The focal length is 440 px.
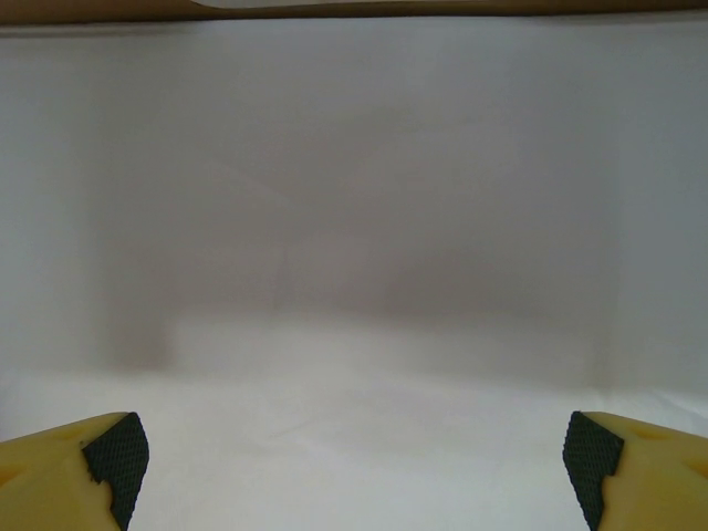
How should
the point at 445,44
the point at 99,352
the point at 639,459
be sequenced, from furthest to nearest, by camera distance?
the point at 99,352 > the point at 445,44 > the point at 639,459

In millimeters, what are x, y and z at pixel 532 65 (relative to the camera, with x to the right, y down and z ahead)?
(51, -58, 122)

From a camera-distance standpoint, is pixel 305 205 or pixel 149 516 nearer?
pixel 305 205

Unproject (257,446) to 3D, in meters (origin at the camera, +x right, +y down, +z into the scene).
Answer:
(-0.033, 0.060, 0.148)

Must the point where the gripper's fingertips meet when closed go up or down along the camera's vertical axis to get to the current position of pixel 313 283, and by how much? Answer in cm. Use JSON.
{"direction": "up", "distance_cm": 3.1}

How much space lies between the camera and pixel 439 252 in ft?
0.437

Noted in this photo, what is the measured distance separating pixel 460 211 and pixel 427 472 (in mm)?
88

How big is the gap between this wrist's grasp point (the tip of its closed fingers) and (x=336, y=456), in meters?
0.061

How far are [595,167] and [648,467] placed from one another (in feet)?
0.288

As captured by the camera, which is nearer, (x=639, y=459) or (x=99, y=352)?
(x=639, y=459)

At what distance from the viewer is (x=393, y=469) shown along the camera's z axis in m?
0.147

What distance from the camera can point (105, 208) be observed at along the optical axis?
13.5 cm

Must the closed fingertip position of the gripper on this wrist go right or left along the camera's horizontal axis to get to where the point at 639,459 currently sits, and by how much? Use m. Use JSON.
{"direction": "right", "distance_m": 0.046}

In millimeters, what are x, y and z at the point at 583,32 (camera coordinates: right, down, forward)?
(64, -66, 120)

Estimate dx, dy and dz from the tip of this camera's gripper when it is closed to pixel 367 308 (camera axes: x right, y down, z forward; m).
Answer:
(0.004, -0.023, 0.044)

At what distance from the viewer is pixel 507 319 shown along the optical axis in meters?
0.136

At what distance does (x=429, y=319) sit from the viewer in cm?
13.7

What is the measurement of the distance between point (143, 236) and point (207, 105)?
0.148 feet

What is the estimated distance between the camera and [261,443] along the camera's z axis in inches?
5.80

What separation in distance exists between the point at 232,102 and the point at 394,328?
84mm

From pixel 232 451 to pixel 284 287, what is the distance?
6.1 cm

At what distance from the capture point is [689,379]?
0.448ft

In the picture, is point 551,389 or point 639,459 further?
point 551,389

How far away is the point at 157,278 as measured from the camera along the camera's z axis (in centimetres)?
13.9

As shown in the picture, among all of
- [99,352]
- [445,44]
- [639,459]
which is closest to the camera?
[639,459]

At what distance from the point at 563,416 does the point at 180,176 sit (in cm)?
14.3

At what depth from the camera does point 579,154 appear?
126 mm
